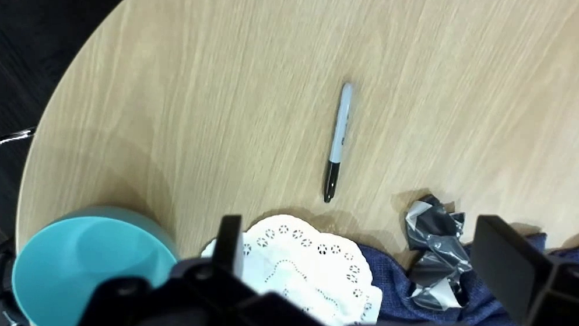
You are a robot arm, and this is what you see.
The range from the camera to the point at (569,118) is 0.488 m.
Measured in 3D, the distance from the point at (163,242) to the point at (469,53) is 0.367 m.
Between the point at (275,140) and the point at (569,118), the distance is 0.328 m.
For the point at (469,53) versus the point at (451,318), the deeper object is the point at (451,318).
The distance from the camera to the point at (275,140) is 0.461 m.
Measured from the camera, the point at (214,59) is 0.424 m away.
